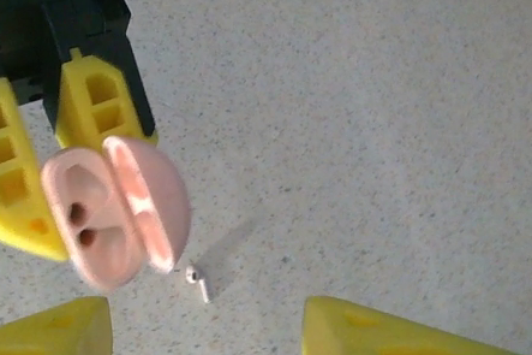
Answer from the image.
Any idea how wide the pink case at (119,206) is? 4.2 centimeters
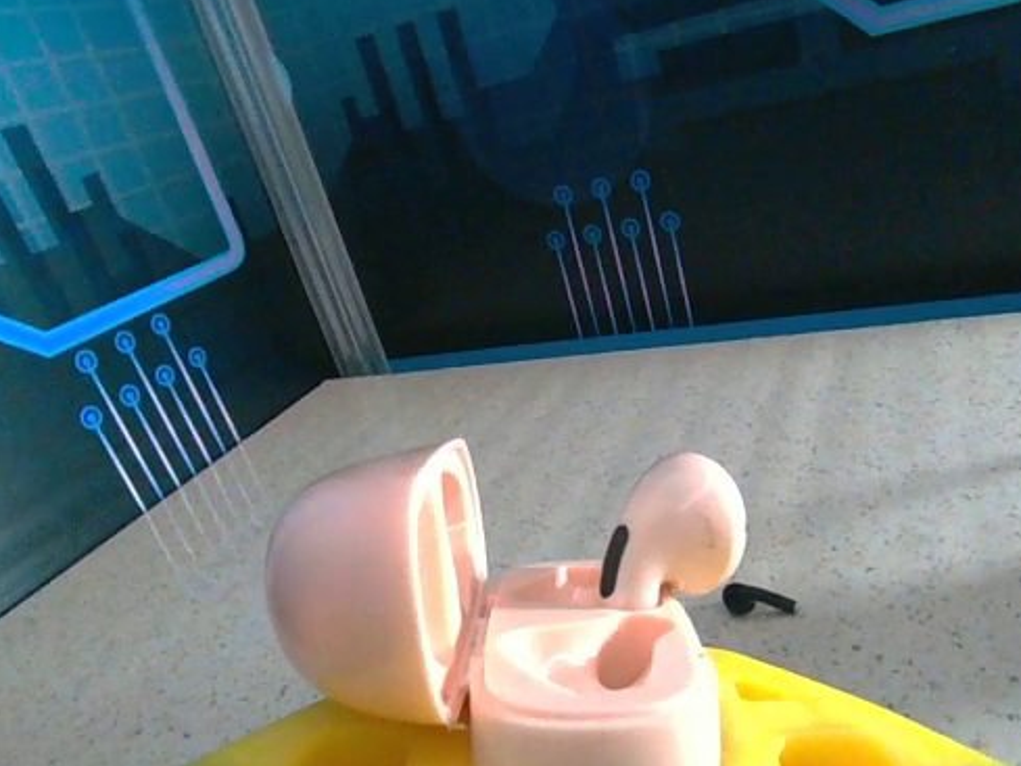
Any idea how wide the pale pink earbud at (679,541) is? 1.3 centimeters
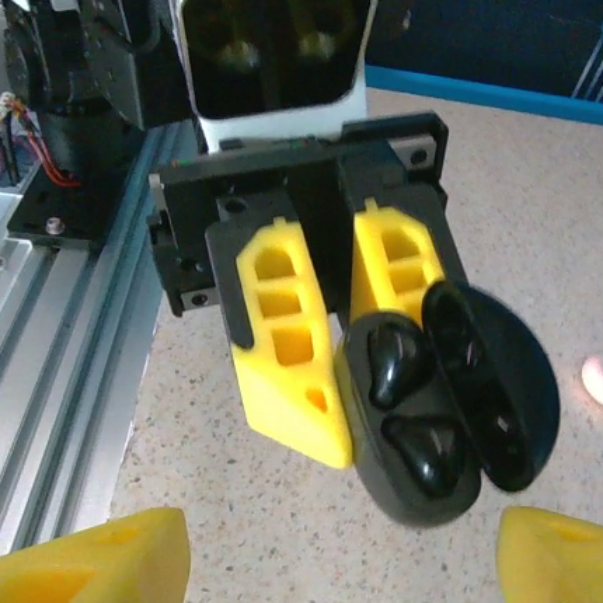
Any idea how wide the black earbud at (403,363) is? 1.4 centimeters
